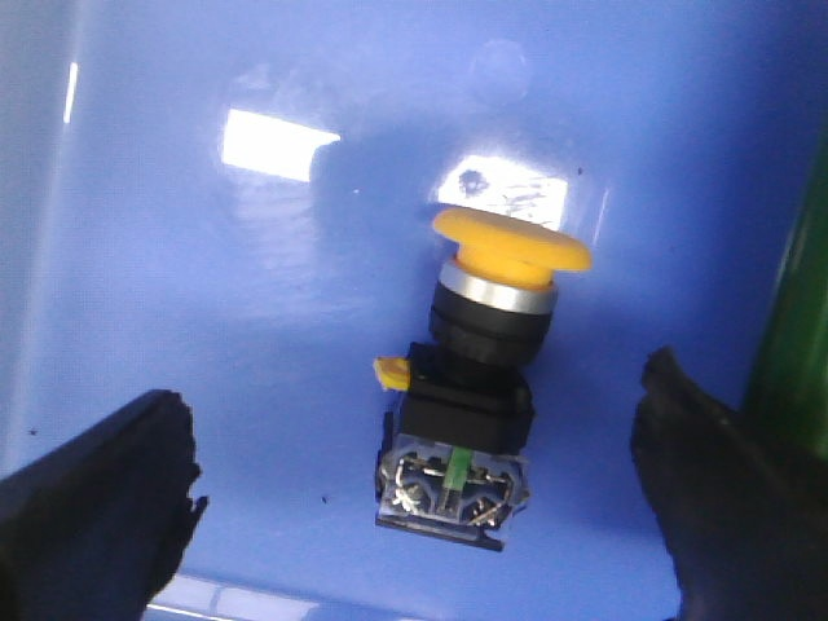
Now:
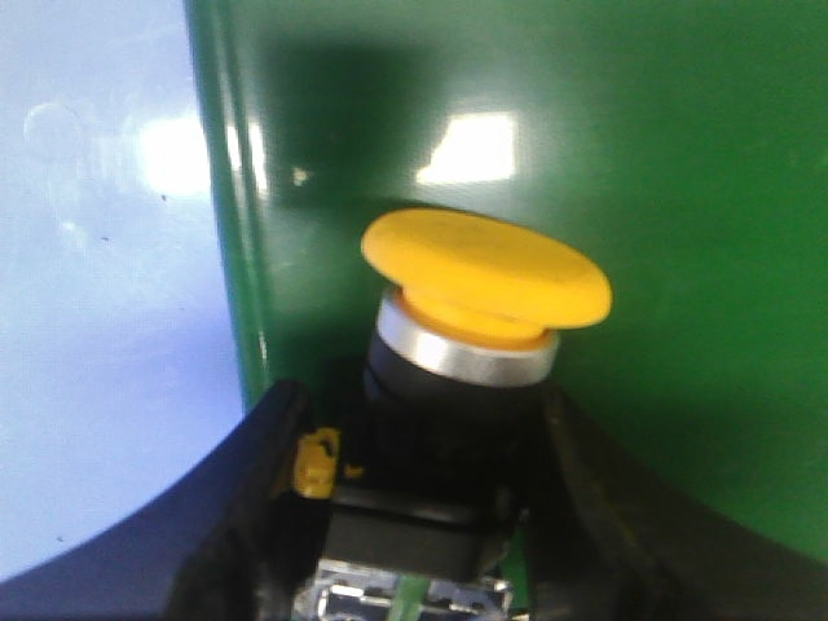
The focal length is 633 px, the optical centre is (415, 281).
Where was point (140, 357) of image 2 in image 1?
hidden
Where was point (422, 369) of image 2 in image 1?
moved
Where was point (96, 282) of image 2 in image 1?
hidden
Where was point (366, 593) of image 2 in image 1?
moved
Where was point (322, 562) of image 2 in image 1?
moved
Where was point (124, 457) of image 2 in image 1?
hidden
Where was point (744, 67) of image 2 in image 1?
out of view
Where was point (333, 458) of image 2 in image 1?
moved
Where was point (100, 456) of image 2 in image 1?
hidden
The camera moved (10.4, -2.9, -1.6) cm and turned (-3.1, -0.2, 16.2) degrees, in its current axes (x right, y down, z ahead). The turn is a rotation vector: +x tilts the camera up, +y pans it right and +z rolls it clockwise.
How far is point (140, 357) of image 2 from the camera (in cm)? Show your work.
In image 1: hidden, so can't triangulate
Estimated depth ≈ 19.0 cm
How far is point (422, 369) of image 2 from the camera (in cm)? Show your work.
In image 1: it moved, so can't triangulate
Estimated depth ≈ 10.5 cm
